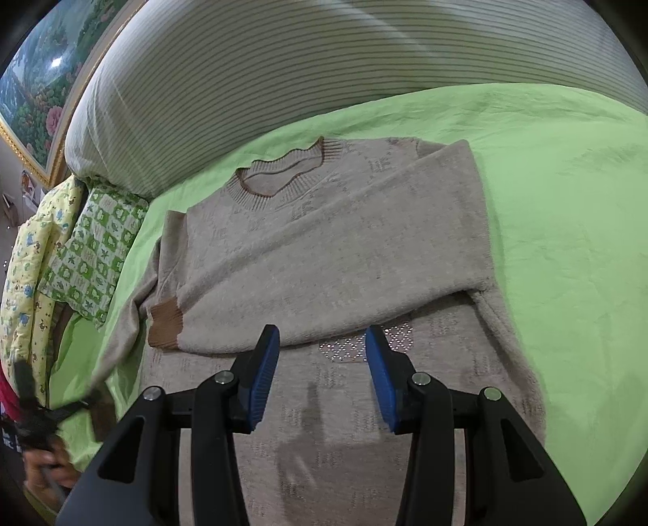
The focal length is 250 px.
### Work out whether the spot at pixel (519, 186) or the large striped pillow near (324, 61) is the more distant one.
large striped pillow near (324, 61)

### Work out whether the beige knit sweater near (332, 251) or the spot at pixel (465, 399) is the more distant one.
beige knit sweater near (332, 251)

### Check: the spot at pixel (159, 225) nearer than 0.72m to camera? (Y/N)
Y

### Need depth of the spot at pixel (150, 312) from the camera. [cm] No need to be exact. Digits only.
30

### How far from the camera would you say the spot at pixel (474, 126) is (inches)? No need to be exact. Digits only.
9

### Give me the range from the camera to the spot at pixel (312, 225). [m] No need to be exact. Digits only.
0.26

